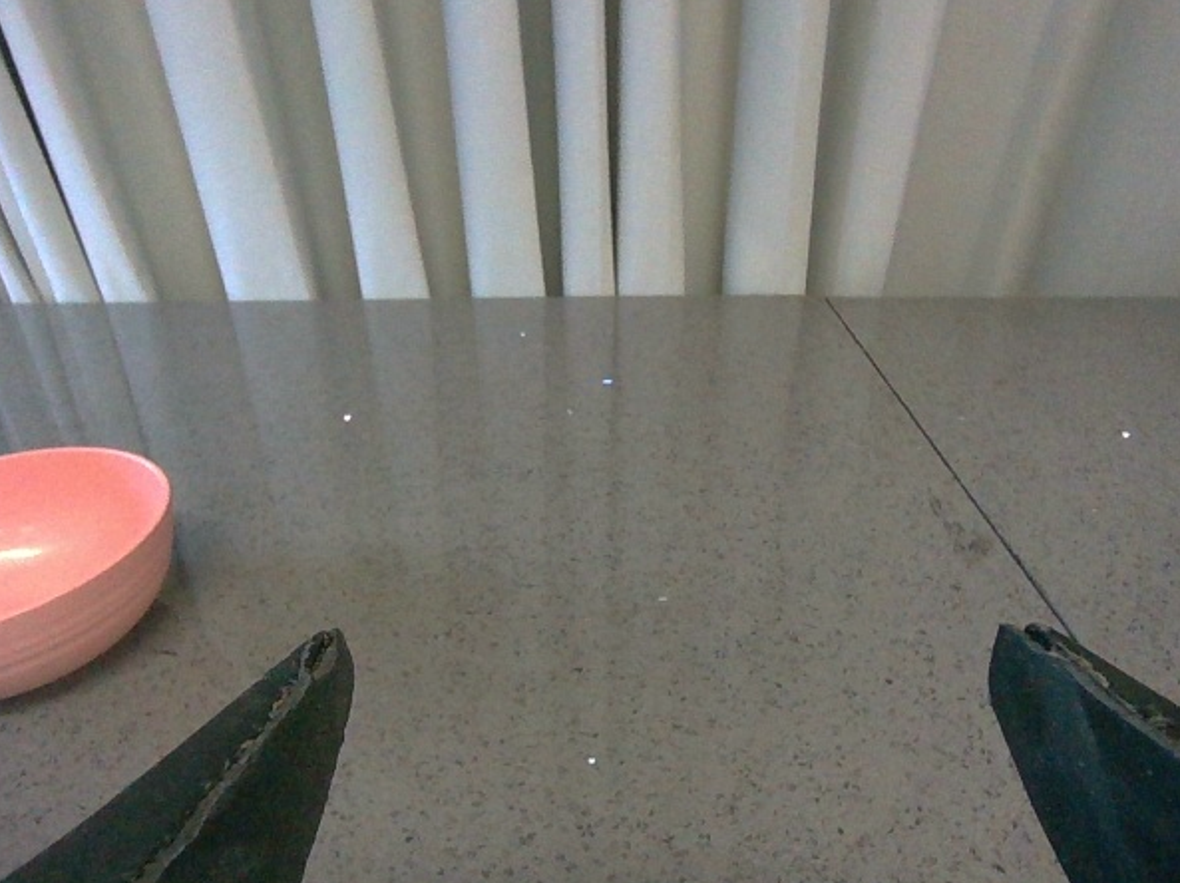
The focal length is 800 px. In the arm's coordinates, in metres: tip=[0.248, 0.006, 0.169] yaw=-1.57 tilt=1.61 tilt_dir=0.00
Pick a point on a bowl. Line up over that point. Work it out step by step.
Bowl: at (38, 559)
Going straight down, the gripper lands: below the image
Offset right in the image ≈ -0.268 m
Offset up in the image ≈ 0.228 m
Image right, in the arm's axes = (cos(yaw), sin(yaw)) = (cos(-1.57), sin(-1.57)) = (0.001, -1.000)
Image up, in the arm's axes = (-sin(yaw), cos(yaw)) = (1.000, 0.001)
Move = offset right × image right + offset up × image up = -0.268 × (0.001, -1.000) + 0.228 × (1.000, 0.001) = (0.228, 0.268) m
New position = tip + move = (0.248, 0.006) + (0.228, 0.268) = (0.476, 0.274) m
Length of the move = √(0.228² + 0.268²) = 0.352 m
Lined up to begin with (within 0.02 m)? 0.352 ≥ 0.02, so no
